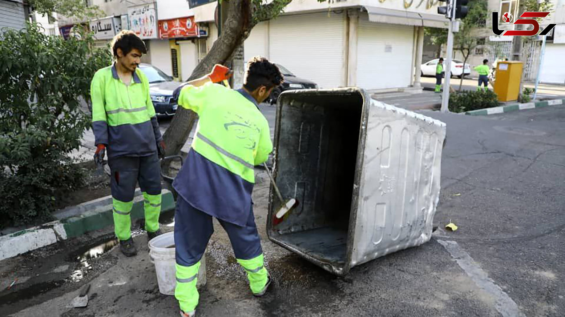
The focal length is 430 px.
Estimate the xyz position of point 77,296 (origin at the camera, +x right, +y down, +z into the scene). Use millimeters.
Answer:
(-1467, 990, 3043)

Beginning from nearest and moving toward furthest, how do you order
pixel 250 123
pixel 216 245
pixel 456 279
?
pixel 250 123
pixel 456 279
pixel 216 245

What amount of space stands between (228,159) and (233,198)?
0.81 feet

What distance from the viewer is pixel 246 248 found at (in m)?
2.82

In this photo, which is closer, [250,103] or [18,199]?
[250,103]

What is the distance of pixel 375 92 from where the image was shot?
58.0 ft

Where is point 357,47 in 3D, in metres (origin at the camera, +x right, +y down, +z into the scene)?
(2.95, -4.38, 16.72)

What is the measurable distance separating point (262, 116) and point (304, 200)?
1349 millimetres

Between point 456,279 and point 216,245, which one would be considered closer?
point 456,279

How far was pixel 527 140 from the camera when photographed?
324 inches

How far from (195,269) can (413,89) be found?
1773cm

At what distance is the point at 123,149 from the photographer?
3504 millimetres

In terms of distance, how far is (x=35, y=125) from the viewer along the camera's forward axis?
13.5ft

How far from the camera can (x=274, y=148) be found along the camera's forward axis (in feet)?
11.9

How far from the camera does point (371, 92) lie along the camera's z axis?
17.5m

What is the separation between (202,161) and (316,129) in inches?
59.6

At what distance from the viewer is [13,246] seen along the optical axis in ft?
11.8

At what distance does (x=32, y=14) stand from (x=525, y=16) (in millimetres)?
17677

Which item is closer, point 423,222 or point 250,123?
point 250,123

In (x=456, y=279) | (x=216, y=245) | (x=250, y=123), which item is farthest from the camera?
(x=216, y=245)

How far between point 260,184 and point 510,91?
11963mm

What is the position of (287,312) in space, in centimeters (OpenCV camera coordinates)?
(4, 103, 285)

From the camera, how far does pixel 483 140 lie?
825 cm
